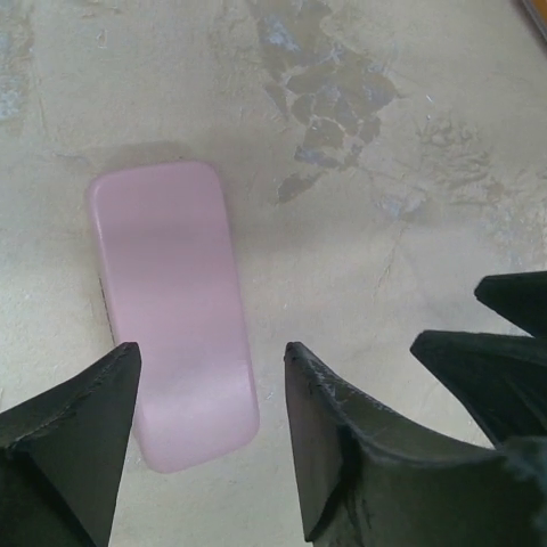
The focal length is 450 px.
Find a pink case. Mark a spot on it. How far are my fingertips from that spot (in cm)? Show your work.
Where the fingertips would meet: at (211, 352), depth ≈ 14.8 cm
Pink case: at (160, 219), depth ≈ 22.1 cm
Forward = object depth - fingertip depth = 22.1 - 14.8 = 7.3 cm
Right of the fingertips ≈ -3.0 cm
Down from the fingertips ≈ -5.4 cm
Distance = sqrt(forward^2 + right^2 + down^2) = sqrt(7.3^2 + (-3.0)^2 + (-5.4)^2) = 9.6 cm
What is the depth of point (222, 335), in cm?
24.0
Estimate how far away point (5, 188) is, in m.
0.219
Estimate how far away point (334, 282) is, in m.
0.299
